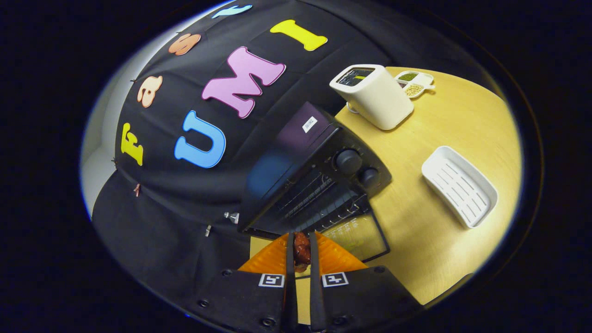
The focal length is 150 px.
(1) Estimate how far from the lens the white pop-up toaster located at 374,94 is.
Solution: 23.7 centimetres
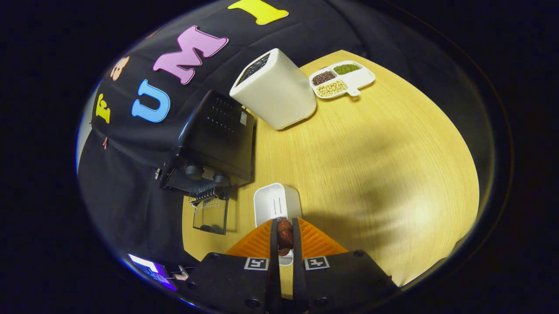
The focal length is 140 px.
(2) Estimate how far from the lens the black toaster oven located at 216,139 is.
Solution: 25.2 centimetres
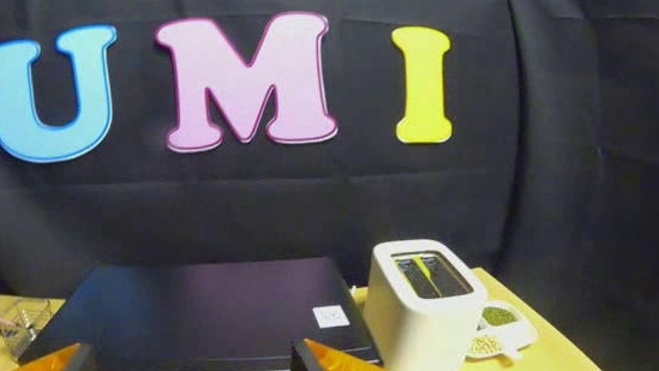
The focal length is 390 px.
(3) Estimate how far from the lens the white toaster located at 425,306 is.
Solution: 46.6 centimetres
